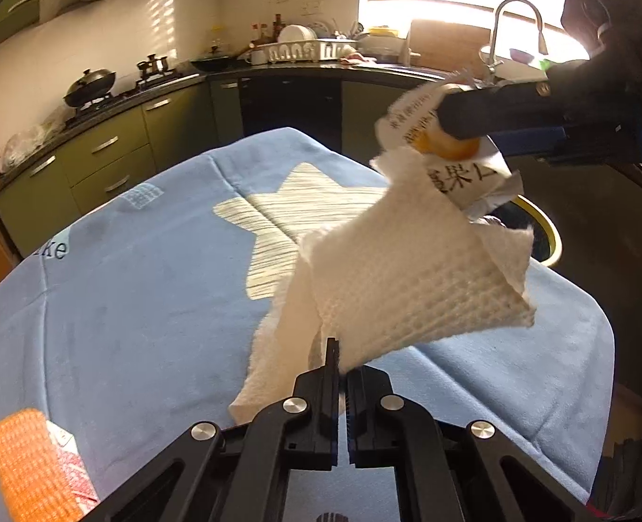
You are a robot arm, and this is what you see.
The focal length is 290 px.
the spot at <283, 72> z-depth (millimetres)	950
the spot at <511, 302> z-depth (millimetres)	78
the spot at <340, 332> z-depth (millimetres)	110
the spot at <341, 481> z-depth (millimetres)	115
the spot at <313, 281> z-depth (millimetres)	128
